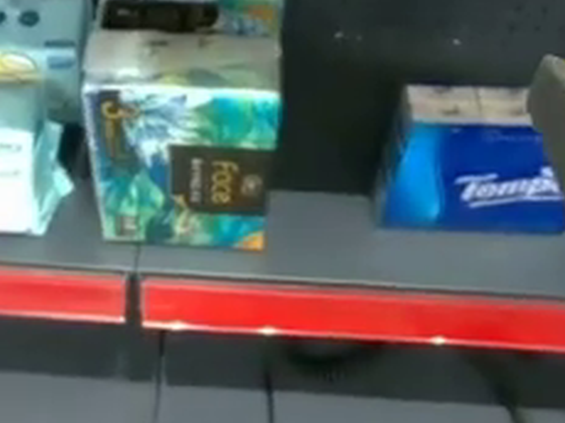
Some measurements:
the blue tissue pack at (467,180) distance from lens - 62 cm
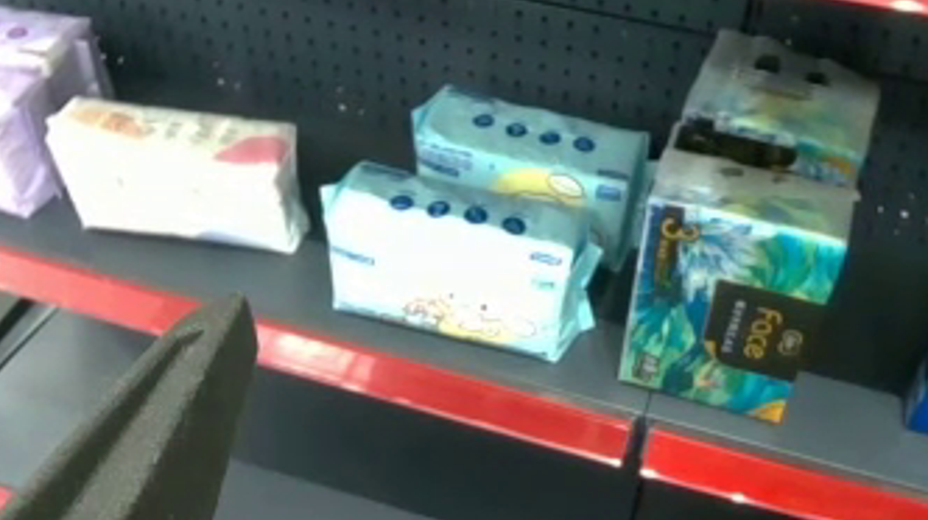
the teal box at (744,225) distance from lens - 59 cm
